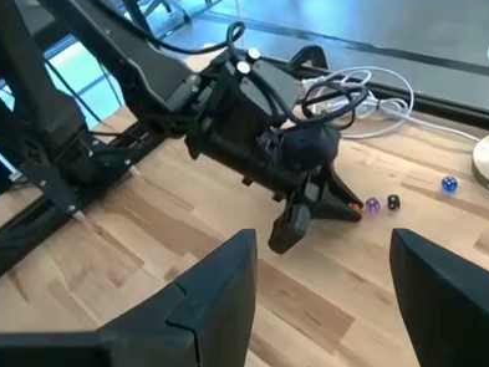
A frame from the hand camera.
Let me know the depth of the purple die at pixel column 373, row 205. 0.501 metres
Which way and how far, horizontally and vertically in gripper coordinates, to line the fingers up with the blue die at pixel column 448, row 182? 0.179 metres right; 0.127 metres down
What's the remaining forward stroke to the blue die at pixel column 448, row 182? 0.364 metres
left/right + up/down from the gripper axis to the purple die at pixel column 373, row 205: 0.089 metres right; 0.157 metres down
